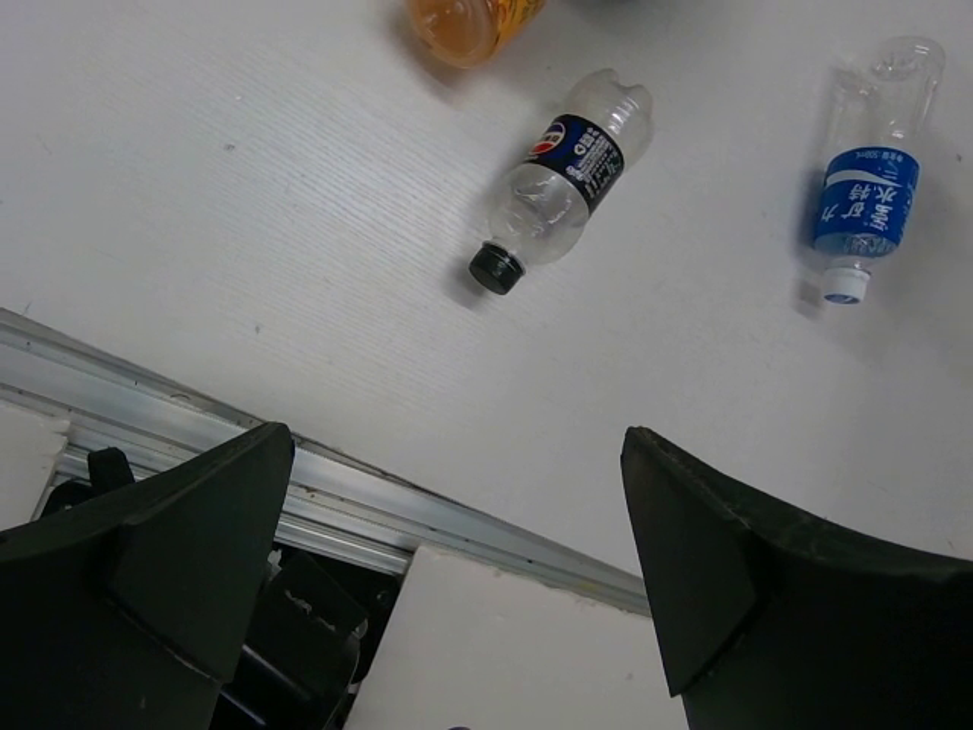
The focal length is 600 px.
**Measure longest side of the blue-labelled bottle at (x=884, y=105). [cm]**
22.2 cm

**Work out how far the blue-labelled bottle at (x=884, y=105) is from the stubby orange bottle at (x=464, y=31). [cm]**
38.0 cm

